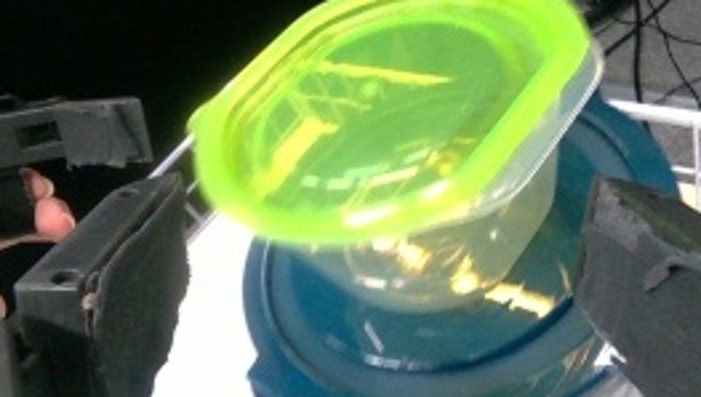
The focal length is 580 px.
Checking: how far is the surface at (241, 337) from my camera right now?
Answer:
I'd say 55.6cm.
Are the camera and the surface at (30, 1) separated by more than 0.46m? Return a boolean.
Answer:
True
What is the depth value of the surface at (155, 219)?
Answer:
The depth is 8.4cm.
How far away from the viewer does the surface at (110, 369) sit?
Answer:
6.8cm or so.
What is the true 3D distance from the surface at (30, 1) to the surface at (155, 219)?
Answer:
Roughly 111.1cm in a straight line.
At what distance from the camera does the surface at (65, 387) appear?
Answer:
6.6cm from the camera.
